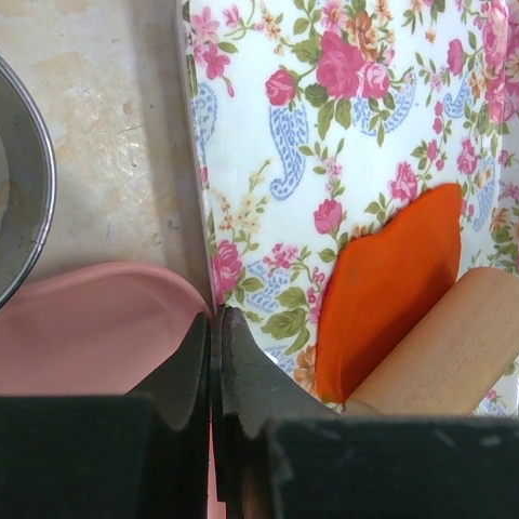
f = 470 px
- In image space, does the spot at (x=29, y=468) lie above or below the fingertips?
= below
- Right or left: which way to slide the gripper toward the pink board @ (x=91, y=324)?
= left
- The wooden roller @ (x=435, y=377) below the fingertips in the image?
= yes
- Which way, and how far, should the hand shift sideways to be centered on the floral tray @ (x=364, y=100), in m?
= 0.059 right
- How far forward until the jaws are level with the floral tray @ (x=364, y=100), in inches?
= 3.5
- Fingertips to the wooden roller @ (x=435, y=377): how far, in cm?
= 10.0
